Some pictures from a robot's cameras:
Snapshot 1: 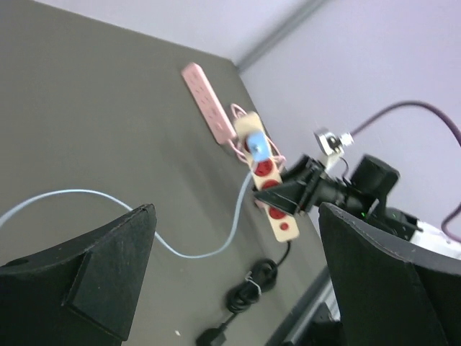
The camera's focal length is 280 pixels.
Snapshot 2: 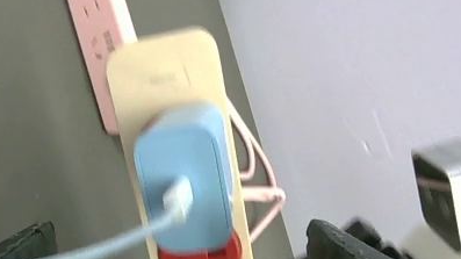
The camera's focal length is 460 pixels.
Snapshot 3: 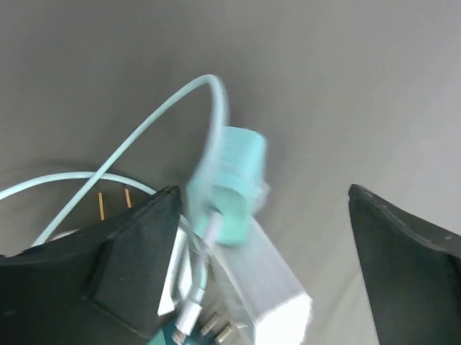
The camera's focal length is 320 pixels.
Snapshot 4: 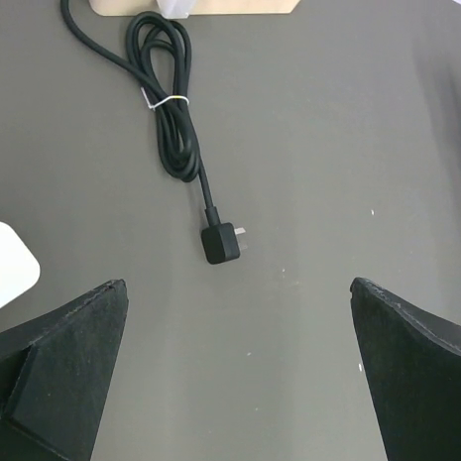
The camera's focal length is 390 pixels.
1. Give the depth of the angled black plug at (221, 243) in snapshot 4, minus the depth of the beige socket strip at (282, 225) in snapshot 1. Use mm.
-186 millimetres.
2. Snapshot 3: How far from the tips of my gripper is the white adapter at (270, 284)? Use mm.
~41 millimetres.
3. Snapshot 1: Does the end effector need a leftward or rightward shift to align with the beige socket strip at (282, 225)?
Right.
